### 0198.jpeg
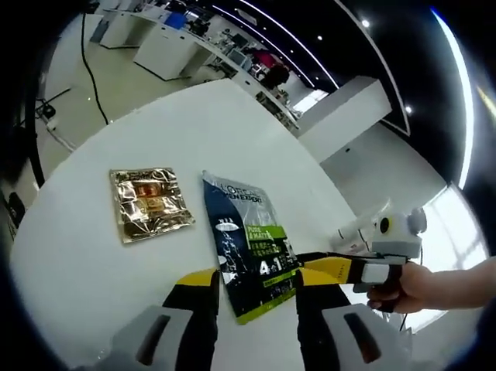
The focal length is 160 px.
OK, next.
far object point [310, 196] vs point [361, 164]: point [361, 164]
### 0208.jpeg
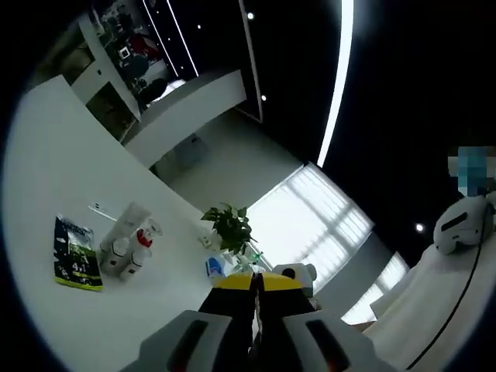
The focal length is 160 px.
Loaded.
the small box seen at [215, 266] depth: 77.5 cm
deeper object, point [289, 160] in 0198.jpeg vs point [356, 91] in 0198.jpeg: point [356, 91] in 0198.jpeg
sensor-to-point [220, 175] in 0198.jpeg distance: 20.1 cm
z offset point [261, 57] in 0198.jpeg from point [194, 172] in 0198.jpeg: 308.8 cm
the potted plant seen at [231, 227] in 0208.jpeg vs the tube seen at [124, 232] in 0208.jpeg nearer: the tube
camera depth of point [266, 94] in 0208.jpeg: 266.7 cm
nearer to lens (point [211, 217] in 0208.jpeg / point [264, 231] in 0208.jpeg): point [211, 217] in 0208.jpeg
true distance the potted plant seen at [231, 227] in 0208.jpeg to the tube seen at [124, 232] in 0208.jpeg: 78.4 cm
